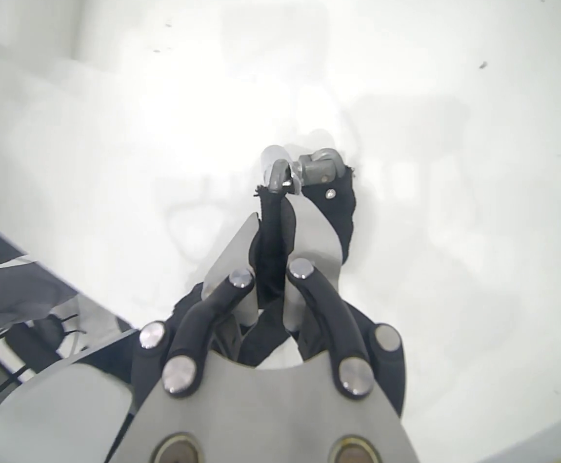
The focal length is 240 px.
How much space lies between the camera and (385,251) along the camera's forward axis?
0.612 ft

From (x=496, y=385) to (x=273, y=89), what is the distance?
0.342 metres

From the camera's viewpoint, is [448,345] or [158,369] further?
[448,345]

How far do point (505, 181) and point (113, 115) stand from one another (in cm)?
29.1

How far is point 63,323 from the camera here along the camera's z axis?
68.07 inches

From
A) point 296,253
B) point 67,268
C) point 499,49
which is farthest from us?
point 67,268

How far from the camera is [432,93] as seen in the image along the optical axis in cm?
13.7

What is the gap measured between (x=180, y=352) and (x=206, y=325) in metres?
0.010

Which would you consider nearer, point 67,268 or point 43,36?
point 43,36

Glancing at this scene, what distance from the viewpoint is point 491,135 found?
14.2 centimetres

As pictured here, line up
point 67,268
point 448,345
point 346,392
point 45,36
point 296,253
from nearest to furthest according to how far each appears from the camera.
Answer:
point 346,392, point 296,253, point 45,36, point 448,345, point 67,268

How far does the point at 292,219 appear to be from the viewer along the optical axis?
0.366 feet

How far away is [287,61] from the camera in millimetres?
141

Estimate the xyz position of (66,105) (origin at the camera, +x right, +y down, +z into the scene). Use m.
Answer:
(-0.180, -0.106, 0.173)

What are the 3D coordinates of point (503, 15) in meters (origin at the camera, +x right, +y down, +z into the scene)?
(0.128, -0.122, 0.114)

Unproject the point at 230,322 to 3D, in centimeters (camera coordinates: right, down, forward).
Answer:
(-1.7, 3.1, 8.0)

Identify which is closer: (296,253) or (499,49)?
(296,253)

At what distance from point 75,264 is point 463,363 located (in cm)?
41.8

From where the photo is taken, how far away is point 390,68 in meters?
0.135

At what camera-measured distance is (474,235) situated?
0.561ft

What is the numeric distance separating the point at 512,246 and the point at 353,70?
0.561 ft

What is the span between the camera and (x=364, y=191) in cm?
16.9

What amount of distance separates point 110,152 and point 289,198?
0.566ft
